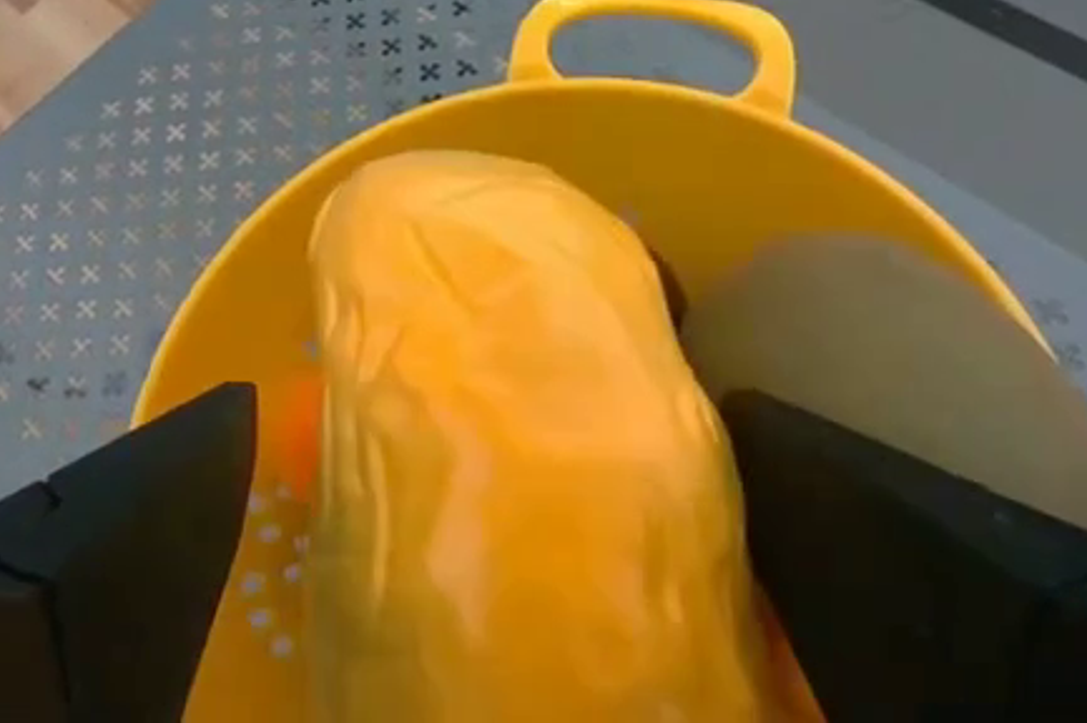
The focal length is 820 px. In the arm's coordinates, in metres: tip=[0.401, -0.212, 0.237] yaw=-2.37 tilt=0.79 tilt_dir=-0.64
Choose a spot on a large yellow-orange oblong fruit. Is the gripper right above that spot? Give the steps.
Large yellow-orange oblong fruit: pixel (505, 397)
Going straight down, the gripper lands at: (504, 415)
Gap right in the picture: about 0.001 m
Gap up in the picture: about -0.003 m
Picture right, in the arm's axes = (cos(yaw), sin(yaw)) = (cos(-2.37), sin(-2.37)) = (-0.717, -0.697)
Picture up, in the arm's axes = (-sin(yaw), cos(yaw)) = (0.697, -0.717)
Move = gap right * picture right + gap up * picture up = 0.001 * (-0.717, -0.697) + (-0.003) * (0.697, -0.717) = (-0.003, 0.001) m
New position = tip + move = (0.401, -0.212) + (-0.003, 0.001) = (0.398, -0.211) m
Distance to move = sqrt((-0.003)^2 + 0.001^2) = 0.003 m
Lined up (within 0.02 m)? 0.003 < 0.02, so yes
